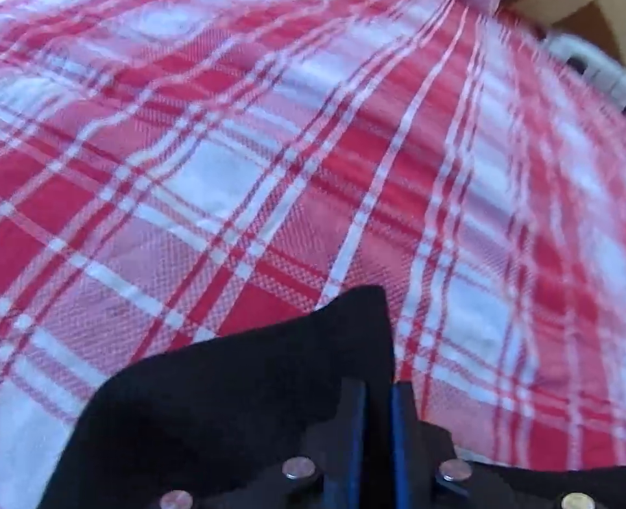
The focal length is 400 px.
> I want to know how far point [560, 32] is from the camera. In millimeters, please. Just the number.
1117
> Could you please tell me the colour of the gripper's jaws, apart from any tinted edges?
Black
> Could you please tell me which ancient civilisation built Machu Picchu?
The Inca
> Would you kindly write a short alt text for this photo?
A gripper with dark jaws in front of a checked fabric surface.
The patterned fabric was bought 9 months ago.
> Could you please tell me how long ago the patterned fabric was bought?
9 months ago
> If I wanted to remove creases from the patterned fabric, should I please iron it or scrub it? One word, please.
Iron
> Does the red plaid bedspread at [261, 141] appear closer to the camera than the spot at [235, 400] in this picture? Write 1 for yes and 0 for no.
0
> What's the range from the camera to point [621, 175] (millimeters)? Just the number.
502
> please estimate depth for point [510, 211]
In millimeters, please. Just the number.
279
